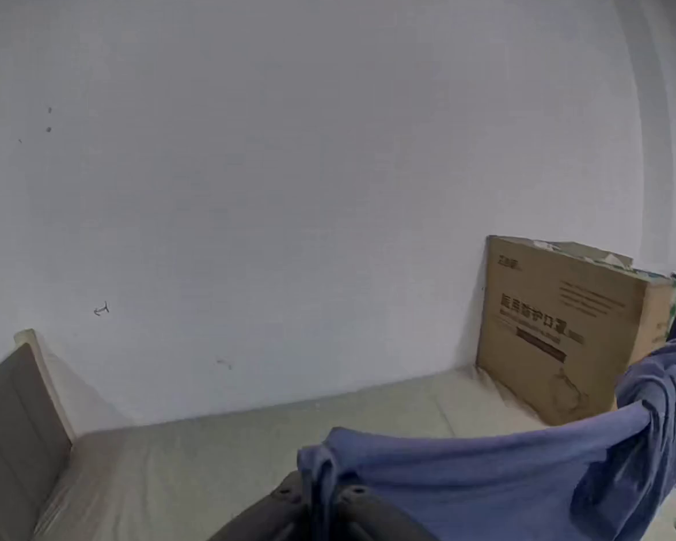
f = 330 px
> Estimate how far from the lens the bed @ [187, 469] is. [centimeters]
Maybe 66.0 cm.
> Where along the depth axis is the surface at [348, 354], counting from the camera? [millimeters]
It's 1020 mm away.
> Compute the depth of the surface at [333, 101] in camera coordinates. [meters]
That's 0.867 m.
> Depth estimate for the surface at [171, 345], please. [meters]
Somewhere near 0.845 m.
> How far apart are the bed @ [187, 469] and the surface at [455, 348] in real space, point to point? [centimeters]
I'd say 98.9 cm.
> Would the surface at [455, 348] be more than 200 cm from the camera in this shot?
no
